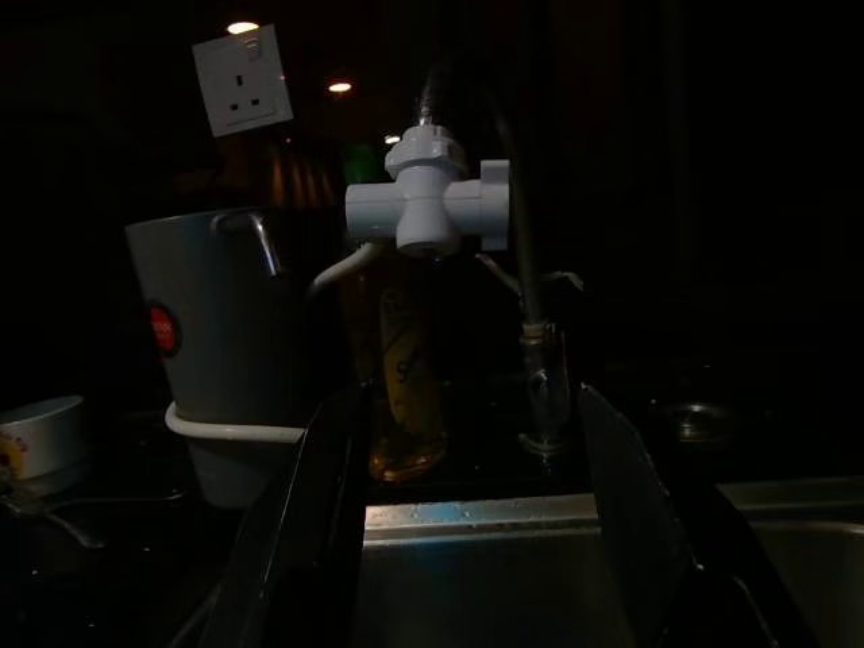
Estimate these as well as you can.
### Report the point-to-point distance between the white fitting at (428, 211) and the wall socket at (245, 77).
33.3 cm

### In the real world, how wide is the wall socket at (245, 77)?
8.2 cm

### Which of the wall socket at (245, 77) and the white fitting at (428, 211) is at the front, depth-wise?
the white fitting

